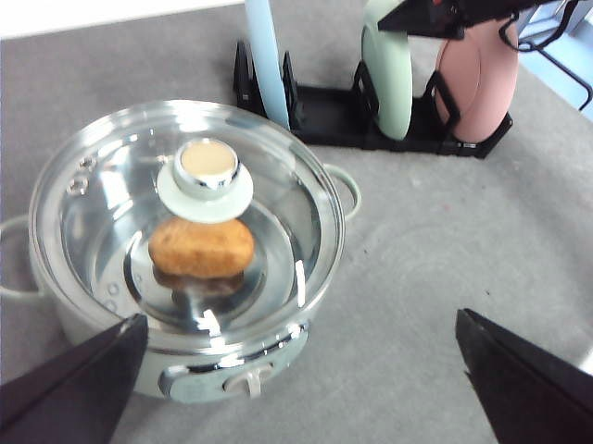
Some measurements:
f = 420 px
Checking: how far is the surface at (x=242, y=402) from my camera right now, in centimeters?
39.8 cm
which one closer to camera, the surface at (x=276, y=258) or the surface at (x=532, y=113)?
the surface at (x=276, y=258)
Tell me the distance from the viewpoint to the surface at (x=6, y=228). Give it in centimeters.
31.7 cm
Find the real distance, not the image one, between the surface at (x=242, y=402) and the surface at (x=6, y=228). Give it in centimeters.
24.7 cm
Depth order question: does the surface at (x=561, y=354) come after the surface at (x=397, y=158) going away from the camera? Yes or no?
no
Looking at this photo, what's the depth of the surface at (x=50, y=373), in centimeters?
7.9 cm
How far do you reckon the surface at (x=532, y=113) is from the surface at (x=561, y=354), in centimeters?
49.4 cm
